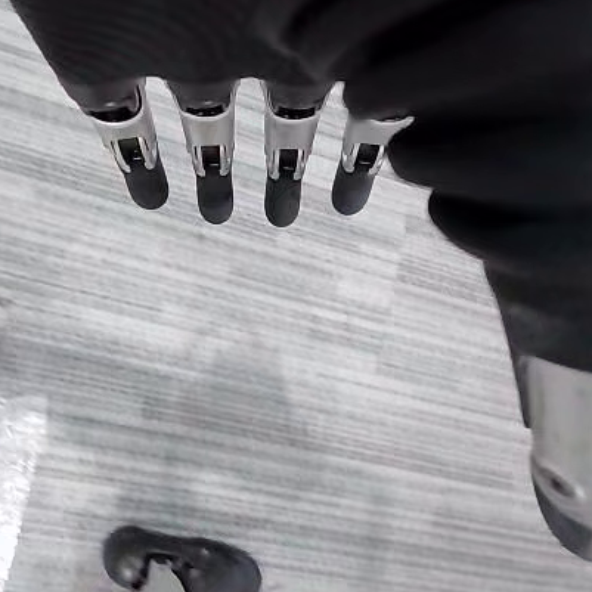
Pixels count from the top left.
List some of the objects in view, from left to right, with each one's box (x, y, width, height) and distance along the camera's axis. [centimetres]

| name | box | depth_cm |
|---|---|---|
| black caster wheel | [123, 145, 45, 65] | 16.6 |
| black caster wheel | [196, 168, 37, 56] | 17.8 |
| black caster wheel | [264, 170, 37, 57] | 17.9 |
| black caster wheel | [332, 164, 42, 52] | 17.4 |

